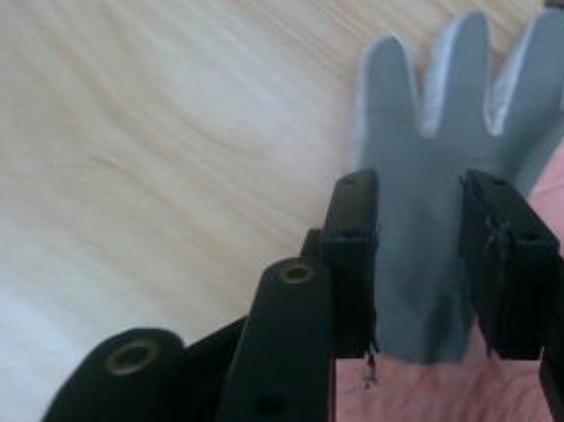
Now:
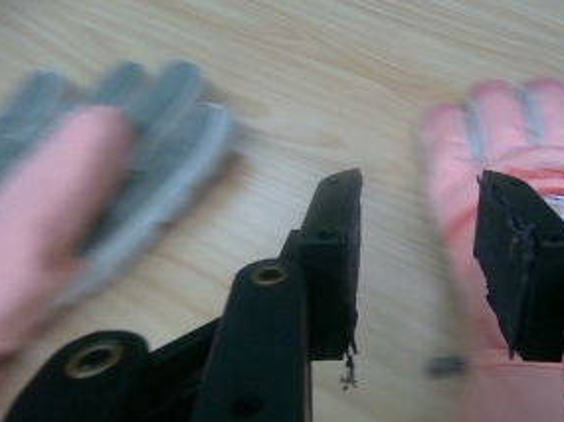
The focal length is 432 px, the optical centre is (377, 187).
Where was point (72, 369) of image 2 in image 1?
on the gripper
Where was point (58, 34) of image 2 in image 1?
[61, 9]
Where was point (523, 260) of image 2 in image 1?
on the gripper
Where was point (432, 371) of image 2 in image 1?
out of view
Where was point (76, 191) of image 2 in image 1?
out of view
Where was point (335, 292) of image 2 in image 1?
on the gripper
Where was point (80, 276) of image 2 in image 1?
out of view
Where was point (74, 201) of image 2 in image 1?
out of view
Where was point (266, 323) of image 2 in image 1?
on the gripper
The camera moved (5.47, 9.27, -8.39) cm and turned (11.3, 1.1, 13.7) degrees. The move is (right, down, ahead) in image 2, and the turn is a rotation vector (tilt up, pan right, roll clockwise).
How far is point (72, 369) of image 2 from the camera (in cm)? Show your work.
Same point in image 1: it moves with the camera, so can't triangulate
Depth by eye: about 5.4 cm
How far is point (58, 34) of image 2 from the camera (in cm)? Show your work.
Same point in image 1: (61, 9)
Lens distortion: small
With the camera's turn undone = (61, 9) rotated by (-11.3, -1.1, -13.7) degrees = (39, 176)
Disparity in y = 176 - 34 = 142 px
Pixels from centre = 176 - 187 = -11 px
Depth = (focal length * move down - pixels from centre * move ahead) / disparity = (432 * 9.27 - (-11) * (-8.39)) / 142 = (4004.64 - 92.29) / 142 = 3912.35 / 142 = 27.6 cm
